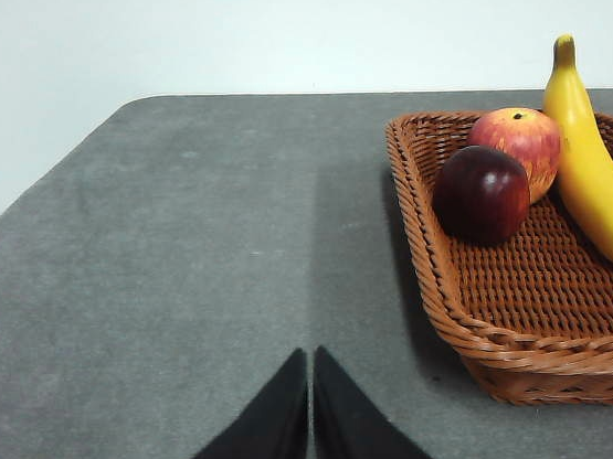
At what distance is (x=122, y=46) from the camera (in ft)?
2.20

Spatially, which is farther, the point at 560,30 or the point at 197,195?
the point at 560,30

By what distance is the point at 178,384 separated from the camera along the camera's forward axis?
264 millimetres

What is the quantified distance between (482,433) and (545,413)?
0.115ft

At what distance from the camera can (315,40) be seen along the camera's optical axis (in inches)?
26.03

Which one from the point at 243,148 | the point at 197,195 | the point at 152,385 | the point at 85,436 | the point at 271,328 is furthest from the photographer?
the point at 243,148

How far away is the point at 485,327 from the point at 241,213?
253mm

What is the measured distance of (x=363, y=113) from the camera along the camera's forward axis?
2.068 ft

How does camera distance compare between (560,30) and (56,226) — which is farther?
(560,30)

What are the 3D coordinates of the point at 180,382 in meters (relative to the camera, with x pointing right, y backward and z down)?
(-0.067, -0.266, 0.081)

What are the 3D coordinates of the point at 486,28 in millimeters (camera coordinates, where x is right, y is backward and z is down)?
(231, -651, -258)

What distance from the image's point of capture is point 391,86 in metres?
0.69

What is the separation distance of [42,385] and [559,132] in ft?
1.22

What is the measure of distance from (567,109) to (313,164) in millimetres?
225

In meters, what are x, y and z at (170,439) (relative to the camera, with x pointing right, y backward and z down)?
(-0.064, -0.236, 0.099)

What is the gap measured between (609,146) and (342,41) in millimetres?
368

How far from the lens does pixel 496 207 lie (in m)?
0.32

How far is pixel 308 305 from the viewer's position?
316 millimetres

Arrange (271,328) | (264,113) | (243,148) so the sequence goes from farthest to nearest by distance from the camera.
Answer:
(264,113)
(243,148)
(271,328)

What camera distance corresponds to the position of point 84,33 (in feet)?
2.18

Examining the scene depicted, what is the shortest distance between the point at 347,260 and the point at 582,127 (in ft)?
0.66

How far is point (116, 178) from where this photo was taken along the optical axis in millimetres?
481

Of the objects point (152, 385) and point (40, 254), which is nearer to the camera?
point (152, 385)
